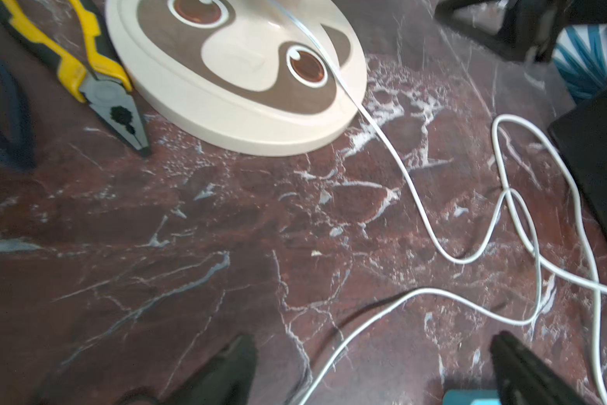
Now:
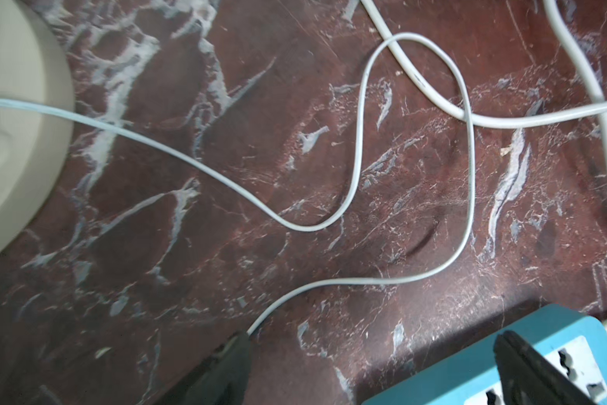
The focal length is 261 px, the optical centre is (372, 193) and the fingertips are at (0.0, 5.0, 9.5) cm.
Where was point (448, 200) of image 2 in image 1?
[515, 291]
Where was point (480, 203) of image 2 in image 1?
[530, 303]
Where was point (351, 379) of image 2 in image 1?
[445, 369]
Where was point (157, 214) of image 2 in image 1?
[374, 194]
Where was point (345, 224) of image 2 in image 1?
[464, 269]
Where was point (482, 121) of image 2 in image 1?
[541, 258]
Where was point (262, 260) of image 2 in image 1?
[419, 259]
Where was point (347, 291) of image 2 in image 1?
[456, 309]
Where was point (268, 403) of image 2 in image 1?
[396, 354]
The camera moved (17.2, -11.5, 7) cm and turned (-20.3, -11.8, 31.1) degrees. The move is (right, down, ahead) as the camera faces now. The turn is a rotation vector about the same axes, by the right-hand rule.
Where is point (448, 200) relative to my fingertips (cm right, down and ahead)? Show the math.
Same point in image 1: (515, 291)
Lens distortion: small
With the camera's turn undone = (515, 291) rotated by (20.3, 11.8, -31.1) degrees = (600, 91)
Parallax in x = 600 - 448 = 152 px
Pixels from centre = 600 - 372 = 228 px
Depth = (focal length * move right - pixels from centre * move ahead) / parallax = (261 * 17.2 - 228 * 7) / 152 = (4489.2 - 1596) / 152 = 2893.2 / 152 = 19.0 cm
Right of the camera = (x - centre x) * depth / focal length = (448 - 372) * 19.0 / 261 = 5.5 cm
Down from the camera = (y - centre y) * depth / focal length = (200 - 193) * 19.0 / 261 = 0.5 cm
From the fingertips = (right, down, depth) - fingertips = (5.5, 0.5, 19.0) - (0.0, 5.0, 9.5) = (5.5, -4.5, 9.5) cm
Is that point where the fingertips would close? no
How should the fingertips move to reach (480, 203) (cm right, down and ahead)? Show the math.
Same point in image 1: (530, 303)
Lens distortion: small
With the camera's turn undone = (530, 303) rotated by (20.3, 11.8, -31.1) degrees = (623, 94)
Parallax in x = 623 - 480 = 143 px
Pixels from centre = 623 - 372 = 251 px
Depth = (focal length * move right - pixels from centre * move ahead) / parallax = (261 * 17.2 - 251 * 7) / 143 = (4489.2 - 1757) / 143 = 2732.2 / 143 = 19.1 cm
Right of the camera = (x - centre x) * depth / focal length = (480 - 372) * 19.1 / 261 = 7.9 cm
Down from the camera = (y - centre y) * depth / focal length = (203 - 193) * 19.1 / 261 = 0.7 cm
From the fingertips = (right, down, depth) - fingertips = (7.9, 0.7, 19.1) - (0.0, 5.0, 9.5) = (7.9, -4.3, 9.6) cm
Is that point where the fingertips would close? no
